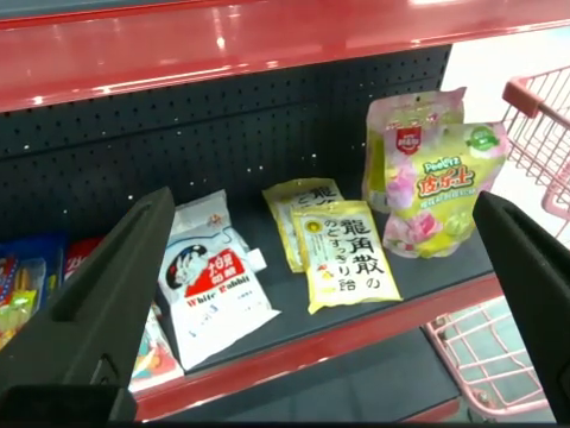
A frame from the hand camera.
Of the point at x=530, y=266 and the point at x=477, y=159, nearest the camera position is the point at x=530, y=266.
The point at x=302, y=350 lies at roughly 0.52 meters from the camera.
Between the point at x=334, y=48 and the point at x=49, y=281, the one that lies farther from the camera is the point at x=49, y=281.
